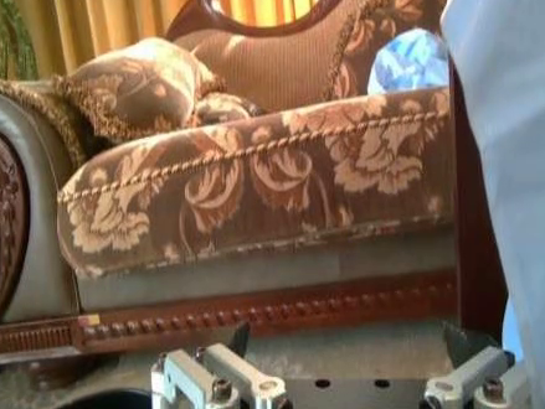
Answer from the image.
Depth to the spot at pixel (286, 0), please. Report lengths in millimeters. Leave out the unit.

2275

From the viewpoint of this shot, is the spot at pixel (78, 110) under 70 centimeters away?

no

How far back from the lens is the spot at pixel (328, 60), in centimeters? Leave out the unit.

163.8

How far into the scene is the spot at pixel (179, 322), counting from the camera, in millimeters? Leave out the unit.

1029

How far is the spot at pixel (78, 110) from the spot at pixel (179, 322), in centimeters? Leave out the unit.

49.3

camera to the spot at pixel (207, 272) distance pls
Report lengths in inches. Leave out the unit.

39.6

